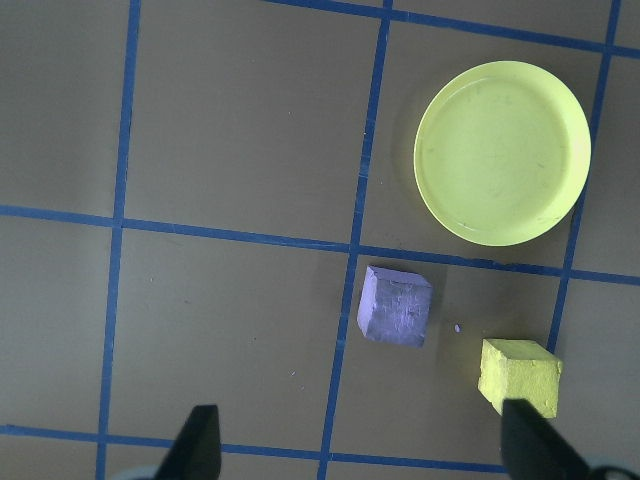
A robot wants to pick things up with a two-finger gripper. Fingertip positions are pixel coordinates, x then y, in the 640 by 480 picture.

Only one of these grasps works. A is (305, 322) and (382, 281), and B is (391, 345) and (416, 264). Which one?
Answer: B

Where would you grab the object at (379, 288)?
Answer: [[373, 342], [395, 262]]

